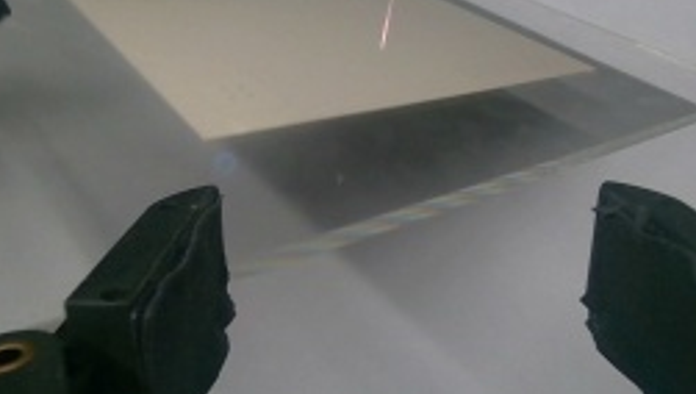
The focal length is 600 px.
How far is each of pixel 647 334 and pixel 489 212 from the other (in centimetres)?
16.5

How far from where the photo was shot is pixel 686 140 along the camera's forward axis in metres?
0.255

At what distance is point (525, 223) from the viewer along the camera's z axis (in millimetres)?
241

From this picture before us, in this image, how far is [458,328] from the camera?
21.5 centimetres

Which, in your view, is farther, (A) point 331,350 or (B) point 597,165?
(B) point 597,165

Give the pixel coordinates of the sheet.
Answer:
[306, 48]

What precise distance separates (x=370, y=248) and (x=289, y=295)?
0.123 feet

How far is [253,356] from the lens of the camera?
0.222 metres

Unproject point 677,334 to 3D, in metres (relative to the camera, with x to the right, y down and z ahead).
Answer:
(0.043, 0.018, 0.078)

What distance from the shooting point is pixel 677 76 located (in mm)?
282

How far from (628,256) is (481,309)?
0.438ft

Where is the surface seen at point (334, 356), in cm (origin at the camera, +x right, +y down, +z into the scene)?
(-0.5, 5.7, 21.6)

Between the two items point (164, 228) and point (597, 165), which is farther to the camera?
point (597, 165)

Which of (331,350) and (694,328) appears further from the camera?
(331,350)

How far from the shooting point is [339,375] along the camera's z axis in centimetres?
21.1

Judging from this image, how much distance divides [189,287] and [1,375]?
0.082 feet

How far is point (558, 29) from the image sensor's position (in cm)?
32.4

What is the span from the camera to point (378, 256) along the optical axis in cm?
24.2
